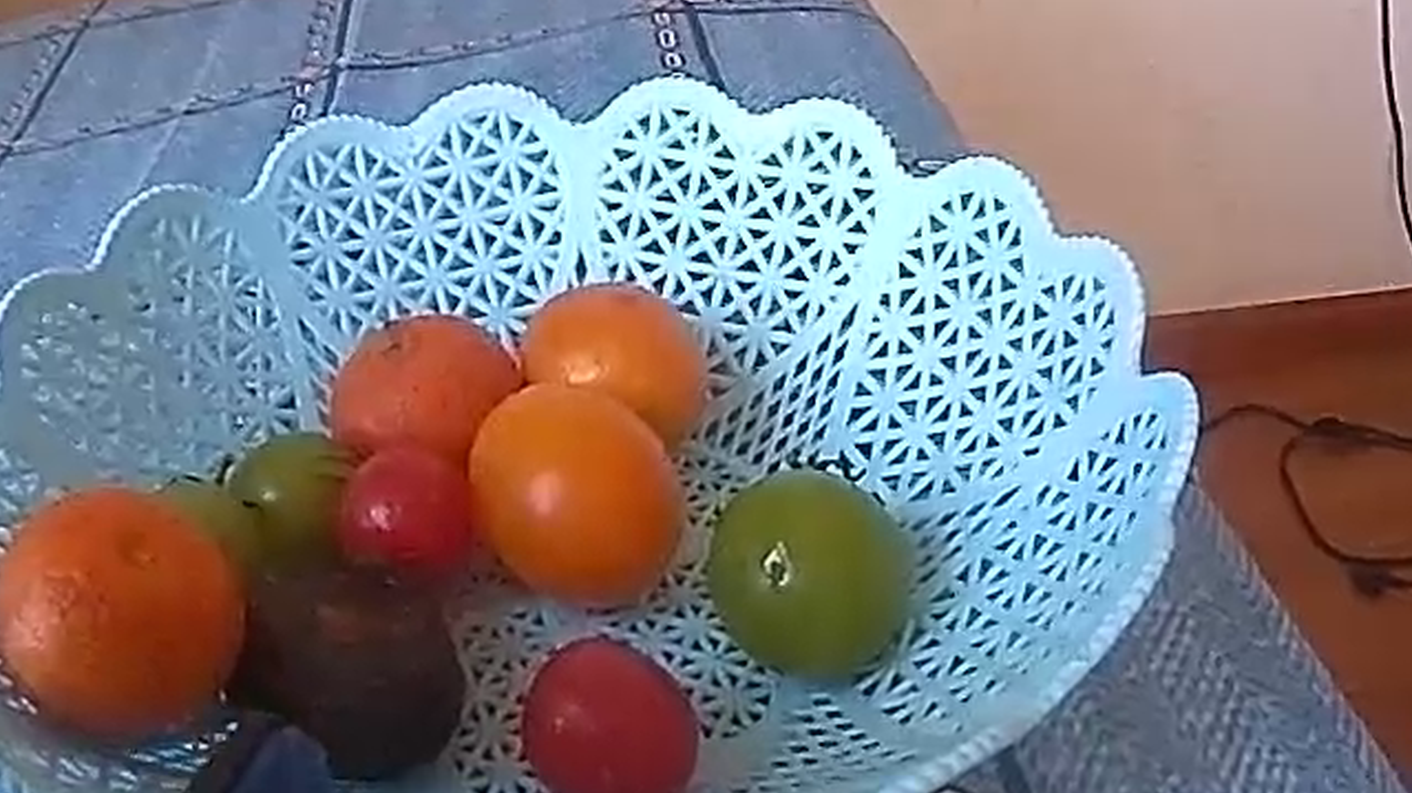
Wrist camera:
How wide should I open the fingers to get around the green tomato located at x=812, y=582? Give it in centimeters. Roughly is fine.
Approximately 3 centimeters.
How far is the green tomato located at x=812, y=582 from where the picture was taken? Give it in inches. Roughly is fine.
9 inches.
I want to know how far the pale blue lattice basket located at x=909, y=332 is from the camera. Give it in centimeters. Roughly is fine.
28 centimeters, roughly.
